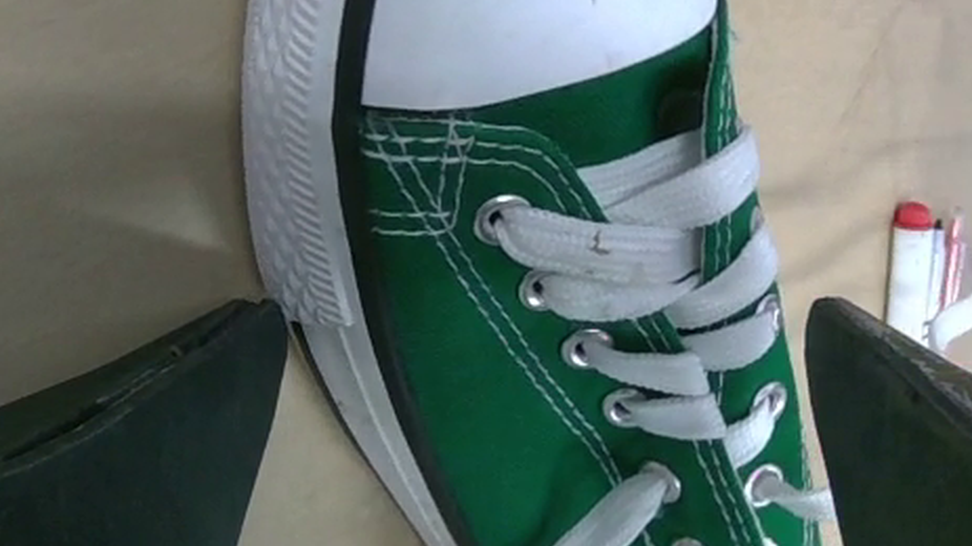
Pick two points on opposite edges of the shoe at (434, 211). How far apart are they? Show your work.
Actual size ≈ 8.4 cm
Edge pixels: (256, 248), (754, 146)
Size in the image = √((754 − 256)² + (248 − 146)²) = 508 px
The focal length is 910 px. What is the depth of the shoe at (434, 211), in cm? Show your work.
Depth = focal length × actual size ÷ size in the image = 910 × 8.4 ÷ 508 = 15.0 cm
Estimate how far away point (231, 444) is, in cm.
12.4
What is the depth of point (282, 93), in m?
0.131
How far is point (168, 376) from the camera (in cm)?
10.5
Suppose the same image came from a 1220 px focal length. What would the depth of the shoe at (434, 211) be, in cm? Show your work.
Depth = focal length × actual size ÷ size in the image = 1220 × 8.4 ÷ 508 = 20.2 cm
